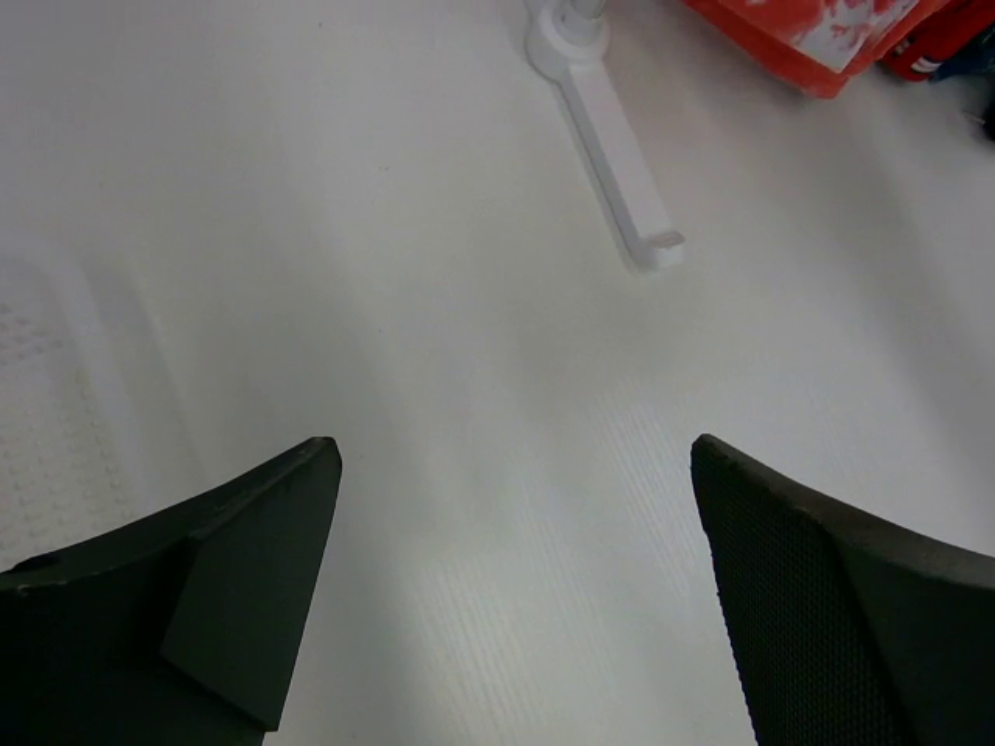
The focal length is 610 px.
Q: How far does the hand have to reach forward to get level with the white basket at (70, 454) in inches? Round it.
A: 4 inches
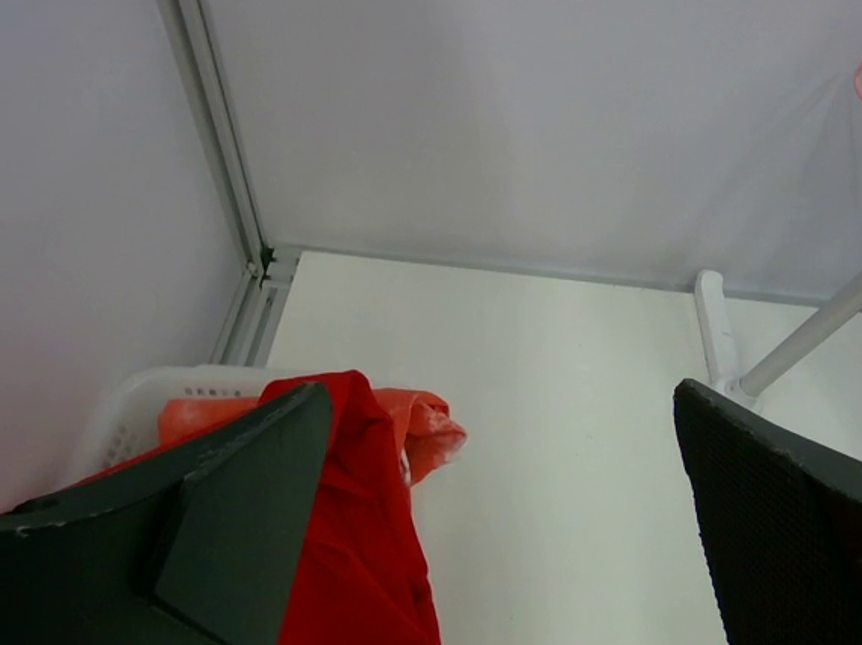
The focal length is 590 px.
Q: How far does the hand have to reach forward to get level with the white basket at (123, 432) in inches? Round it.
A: 6 inches
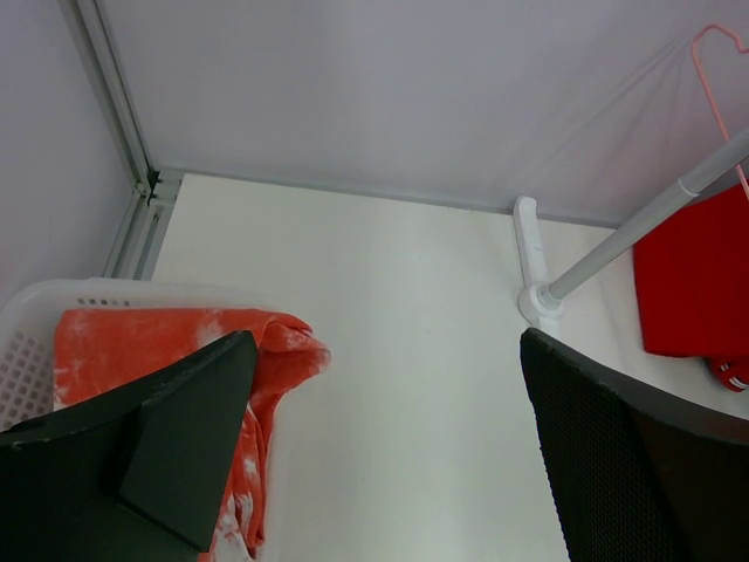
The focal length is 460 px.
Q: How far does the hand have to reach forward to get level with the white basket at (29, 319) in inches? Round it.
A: 6 inches
